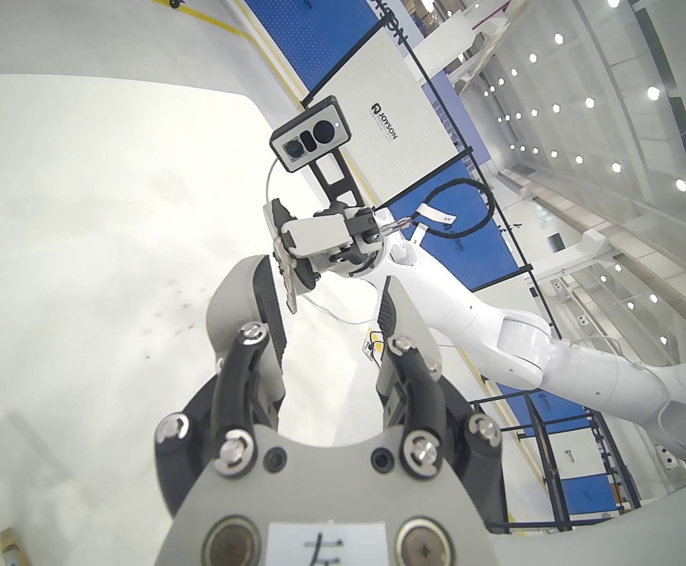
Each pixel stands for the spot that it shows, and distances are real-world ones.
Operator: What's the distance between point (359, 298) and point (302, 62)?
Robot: 2888 mm
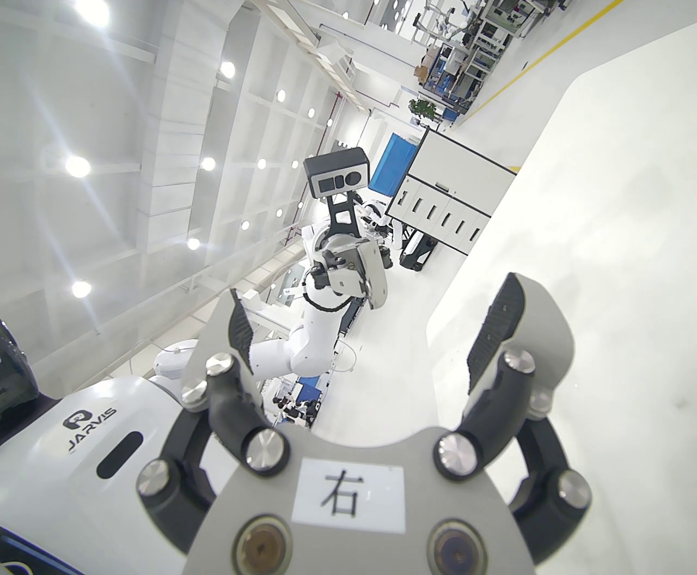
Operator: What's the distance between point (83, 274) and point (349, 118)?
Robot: 5711 mm
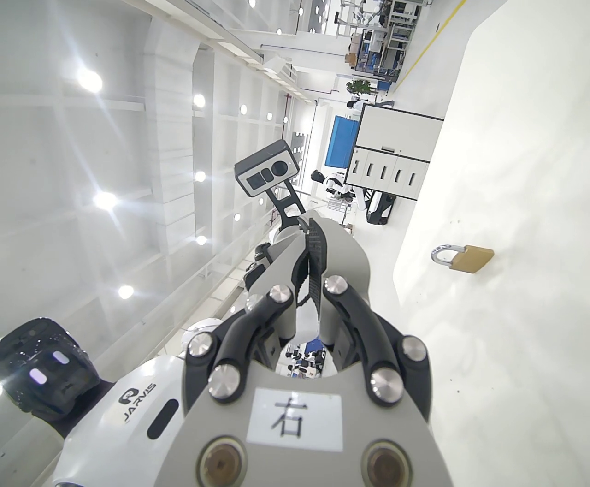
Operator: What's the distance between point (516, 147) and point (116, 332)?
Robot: 4793 mm
